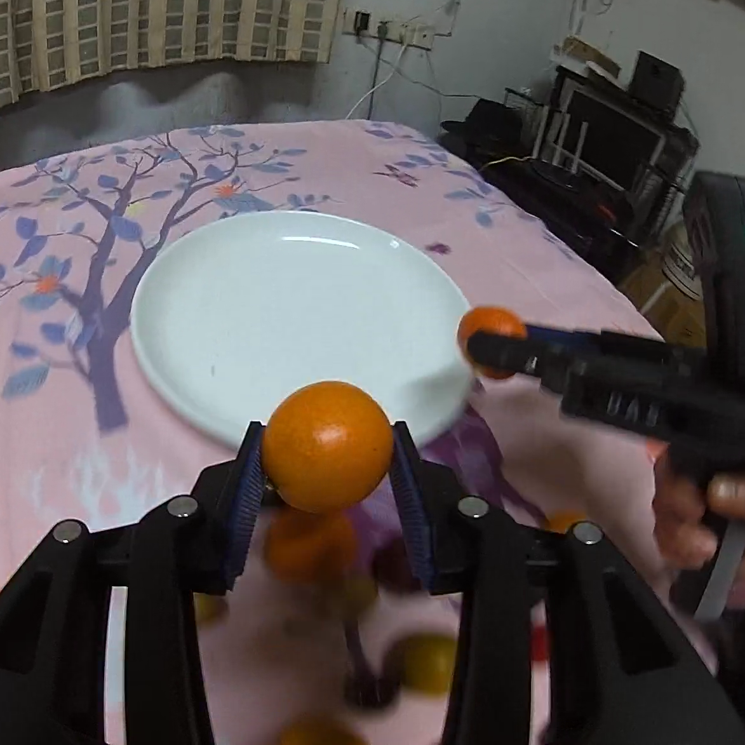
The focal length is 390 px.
Tell me the distance from the camera to the mandarin @ (326,442). In centimeters, please. ~10.6 centimeters.
Determine the physical width of the mandarin @ (326,442). In centimeters, please. ~3.9 centimeters.
Kindly provide the distance between the mandarin @ (326,442) and the white plate @ (266,305). In centimeters, please. ~21.5 centimeters.
How far into the scene is the white plate, counting from the camera in centimeters? ~30.8 centimeters.
